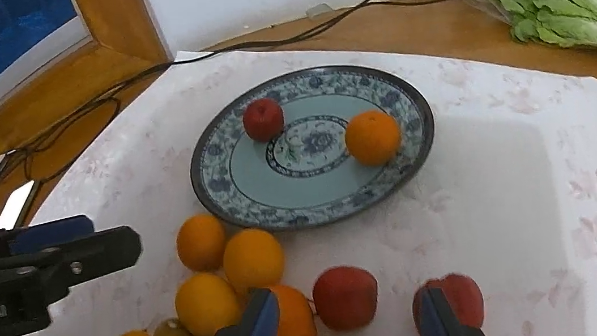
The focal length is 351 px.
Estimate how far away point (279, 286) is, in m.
0.15
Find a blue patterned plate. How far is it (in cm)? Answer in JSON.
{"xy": [237, 211], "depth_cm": 21.0}
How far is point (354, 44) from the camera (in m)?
0.37
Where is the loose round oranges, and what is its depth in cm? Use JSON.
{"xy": [252, 260], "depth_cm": 16.7}
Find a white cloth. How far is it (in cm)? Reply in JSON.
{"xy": [550, 222], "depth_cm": 18.3}
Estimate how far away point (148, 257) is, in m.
0.21
